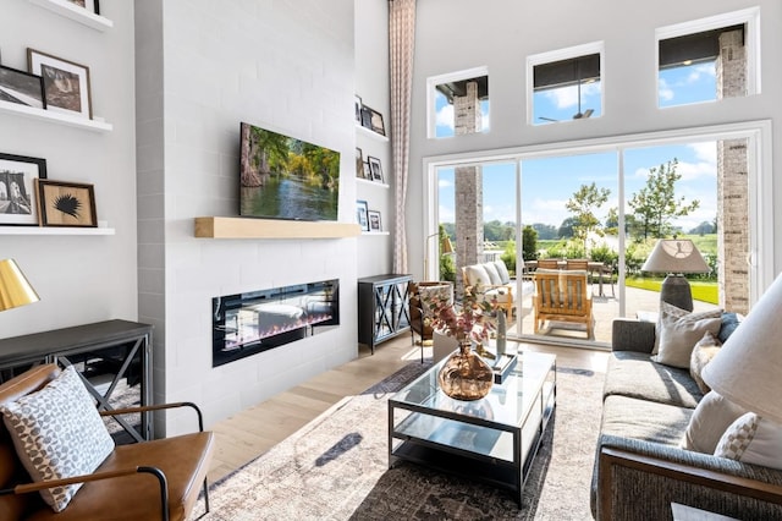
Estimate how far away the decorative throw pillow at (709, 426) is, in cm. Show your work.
Opposite edges: (719, 394), (685, 449)
True size ≈ 23.4 cm
Size in pixels = sqrt((719 - 685)^2 + (449 - 394)^2) = 65 px
Focal length ≈ 420 px
Distance from the camera = focal length * true size / size in pixels = 420 * 23.4 / 65 = 151.2 cm
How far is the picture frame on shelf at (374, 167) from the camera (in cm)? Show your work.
Opposite edges: (373, 156), (377, 181)
True size ≈ 33.4 cm
Size in pixels = sqrt((377 - 373)^2 + (181 - 156)^2) = 25 px
Distance from the camera = focal length * true size / size in pixels = 420 * 33.4 / 25 = 561.1 cm
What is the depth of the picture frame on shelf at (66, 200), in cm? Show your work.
Opposite edges: (37, 204), (96, 204)
True size ≈ 32.6 cm
Size in pixels = 96 - 37 = 59 px
Distance from the camera = focal length * true size / size in pixels = 420 * 32.6 / 59 = 232.1 cm
